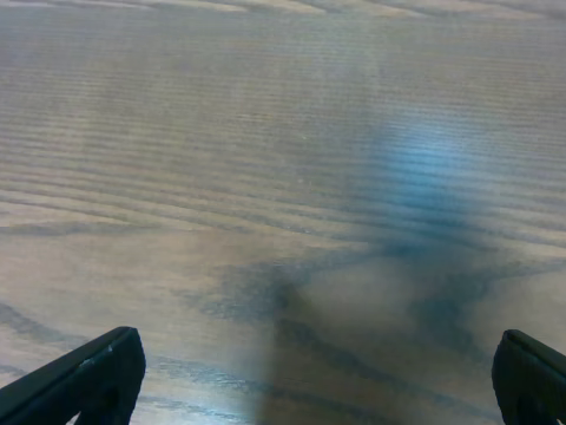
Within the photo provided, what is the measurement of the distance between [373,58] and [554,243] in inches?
6.32

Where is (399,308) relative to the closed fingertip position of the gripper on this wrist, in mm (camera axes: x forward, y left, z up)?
(90, -51, -14)

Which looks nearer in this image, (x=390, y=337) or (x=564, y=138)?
(x=390, y=337)

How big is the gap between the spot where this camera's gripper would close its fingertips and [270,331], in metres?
0.098

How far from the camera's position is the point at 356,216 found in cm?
20.9

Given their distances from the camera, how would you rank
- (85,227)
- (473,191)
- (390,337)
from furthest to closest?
1. (85,227)
2. (473,191)
3. (390,337)

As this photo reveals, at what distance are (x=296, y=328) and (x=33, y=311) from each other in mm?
138

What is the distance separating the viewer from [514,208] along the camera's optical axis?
199 millimetres

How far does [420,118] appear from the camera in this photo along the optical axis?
23.1 centimetres

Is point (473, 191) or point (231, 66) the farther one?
point (231, 66)

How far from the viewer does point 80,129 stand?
0.258 m

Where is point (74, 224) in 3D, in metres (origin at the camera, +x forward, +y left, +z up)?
(0.228, 0.118, -0.007)

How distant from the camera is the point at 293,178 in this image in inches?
8.80

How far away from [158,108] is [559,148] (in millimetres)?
250

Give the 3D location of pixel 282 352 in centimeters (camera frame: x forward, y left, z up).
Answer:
(18.4, 0.0, -6.7)

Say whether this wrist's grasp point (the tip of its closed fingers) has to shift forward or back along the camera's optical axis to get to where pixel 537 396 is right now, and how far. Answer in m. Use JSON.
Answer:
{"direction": "back", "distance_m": 0.022}

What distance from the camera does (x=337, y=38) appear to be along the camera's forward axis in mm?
267

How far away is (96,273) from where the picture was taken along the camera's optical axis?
213mm

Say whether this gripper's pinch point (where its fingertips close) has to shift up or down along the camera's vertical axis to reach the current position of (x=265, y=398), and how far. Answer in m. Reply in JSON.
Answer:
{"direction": "down", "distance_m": 0.051}

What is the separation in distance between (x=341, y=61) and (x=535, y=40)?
13.5cm

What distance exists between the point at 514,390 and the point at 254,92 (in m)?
0.222

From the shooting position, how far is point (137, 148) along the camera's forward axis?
0.807ft

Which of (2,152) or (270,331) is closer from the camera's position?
(270,331)

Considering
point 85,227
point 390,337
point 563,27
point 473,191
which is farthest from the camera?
point 563,27

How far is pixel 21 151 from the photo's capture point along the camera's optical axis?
25.5cm

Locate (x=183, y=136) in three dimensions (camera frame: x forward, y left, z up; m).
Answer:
(0.246, 0.062, 0.048)

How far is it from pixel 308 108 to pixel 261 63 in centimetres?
5.2
